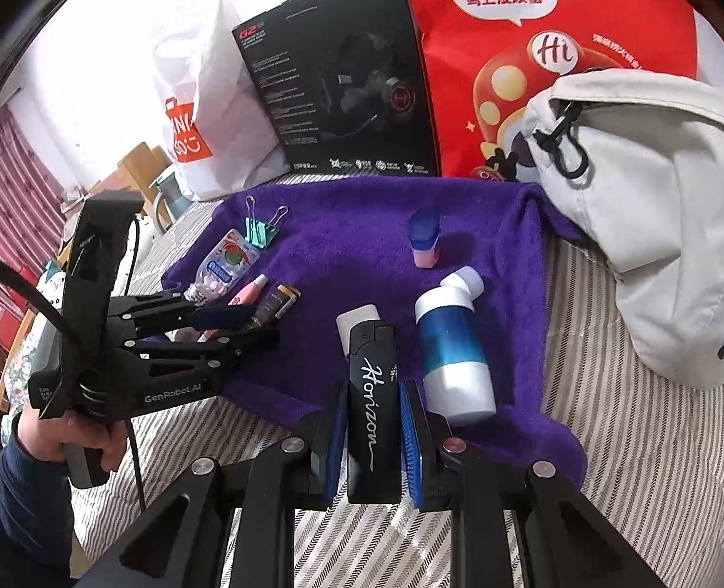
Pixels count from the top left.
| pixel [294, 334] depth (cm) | 22 |
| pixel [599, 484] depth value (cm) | 10 |
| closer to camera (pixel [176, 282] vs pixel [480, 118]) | pixel [480, 118] |
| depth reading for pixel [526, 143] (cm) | 18 |
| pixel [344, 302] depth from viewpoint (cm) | 22 |
